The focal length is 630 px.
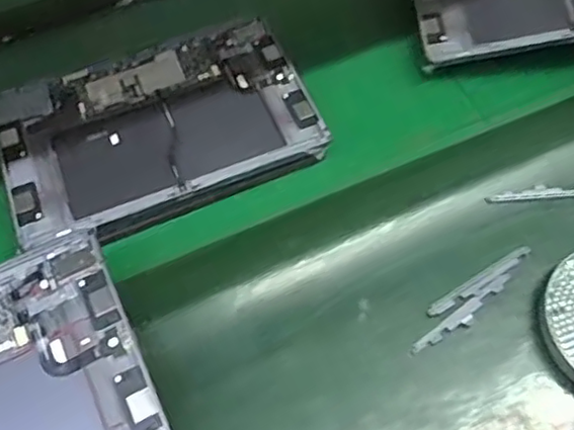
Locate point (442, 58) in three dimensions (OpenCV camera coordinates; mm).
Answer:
(136, -137, 547)

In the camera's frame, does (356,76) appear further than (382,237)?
Yes

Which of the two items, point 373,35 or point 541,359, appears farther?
point 373,35

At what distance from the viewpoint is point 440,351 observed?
44.9cm

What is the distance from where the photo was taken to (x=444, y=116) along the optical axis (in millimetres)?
558

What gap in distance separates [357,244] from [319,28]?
0.302m

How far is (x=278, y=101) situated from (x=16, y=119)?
0.220 metres

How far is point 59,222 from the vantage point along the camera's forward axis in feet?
1.586

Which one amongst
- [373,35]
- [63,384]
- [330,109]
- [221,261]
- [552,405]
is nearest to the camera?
[63,384]

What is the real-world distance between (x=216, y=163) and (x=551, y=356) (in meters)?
0.285

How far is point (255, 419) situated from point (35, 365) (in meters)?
0.145

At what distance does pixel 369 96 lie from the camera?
1.931 feet

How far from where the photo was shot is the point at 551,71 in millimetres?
589

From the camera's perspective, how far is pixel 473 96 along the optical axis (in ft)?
1.868

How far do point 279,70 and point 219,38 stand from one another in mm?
68

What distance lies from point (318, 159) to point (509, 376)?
215 millimetres

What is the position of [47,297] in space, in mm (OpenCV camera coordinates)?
(-154, 53, 412)

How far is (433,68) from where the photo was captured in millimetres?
548

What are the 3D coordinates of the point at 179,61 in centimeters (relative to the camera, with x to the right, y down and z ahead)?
(-9.6, -13.7, 56.1)

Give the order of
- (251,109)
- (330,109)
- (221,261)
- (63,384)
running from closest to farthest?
(63,384), (221,261), (251,109), (330,109)

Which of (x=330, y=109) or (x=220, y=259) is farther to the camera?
(x=330, y=109)

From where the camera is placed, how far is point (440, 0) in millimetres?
590

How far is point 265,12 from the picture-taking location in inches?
27.54
